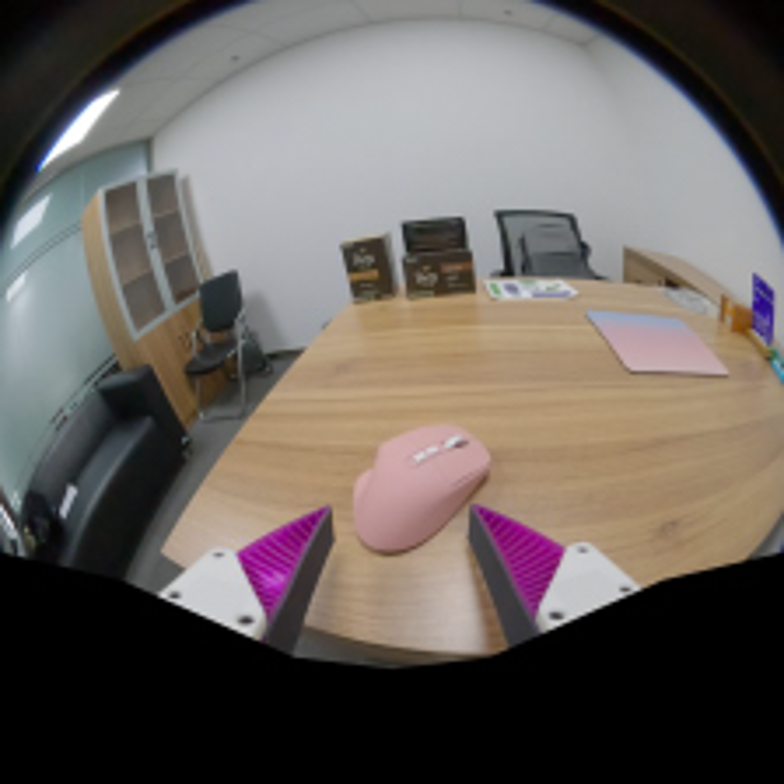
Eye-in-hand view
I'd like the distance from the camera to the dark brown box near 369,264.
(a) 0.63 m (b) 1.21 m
(a)

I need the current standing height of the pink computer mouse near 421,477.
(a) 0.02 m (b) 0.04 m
(b)

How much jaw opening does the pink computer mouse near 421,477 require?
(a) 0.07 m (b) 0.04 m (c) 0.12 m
(a)

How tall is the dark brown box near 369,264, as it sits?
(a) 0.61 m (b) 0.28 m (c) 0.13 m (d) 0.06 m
(c)

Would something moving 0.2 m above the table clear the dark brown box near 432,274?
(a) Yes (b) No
(a)

